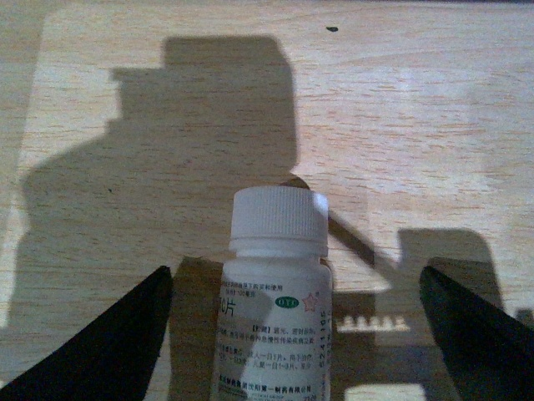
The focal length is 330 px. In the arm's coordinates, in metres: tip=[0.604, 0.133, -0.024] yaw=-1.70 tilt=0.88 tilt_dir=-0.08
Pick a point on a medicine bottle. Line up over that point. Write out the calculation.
Medicine bottle: pixel (275, 292)
Going straight down, the gripper lands at: (293, 279)
Offset right in the image ≈ -0.005 m
Offset up in the image ≈ -0.006 m
Image right, in the arm's axes = (cos(yaw), sin(yaw)) = (cos(-1.70), sin(-1.70)) = (-0.129, -0.992)
Image up, in the arm's axes = (-sin(yaw), cos(yaw)) = (0.992, -0.129)
Move = offset right × image right + offset up × image up = -0.005 × (-0.129, -0.992) + (-0.006) × (0.992, -0.129) = (-0.005, 0.006) m
New position = tip + move = (0.604, 0.133) + (-0.005, 0.006) = (0.599, 0.139) m
Length of the move = √((-0.005)² + 0.006²) = 0.008 m
Already lined up (within 0.02 m)? 0.008 < 0.02, so yes
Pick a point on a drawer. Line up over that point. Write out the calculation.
Drawer: pixel (400, 125)
Going straight down, the gripper lands at: (293, 279)
Offset right in the image ≈ 0.035 m
Offset up in the image ≈ 0.050 m
Image right, in the arm's axes = (cos(yaw), sin(yaw)) = (cos(-1.70), sin(-1.70)) = (-0.129, -0.992)
Image up, in the arm's axes = (-sin(yaw), cos(yaw)) = (0.992, -0.129)
Move = offset right × image right + offset up × image up = 0.035 × (-0.129, -0.992) + 0.050 × (0.992, -0.129) = (0.045, -0.041) m
New position = tip + move = (0.604, 0.133) + (0.045, -0.041) = (0.649, 0.092) m
Length of the move = √(0.045² + (-0.041)²) = 0.061 m
Already lined up (within 0.02 m)? 0.061 ≥ 0.02, so no
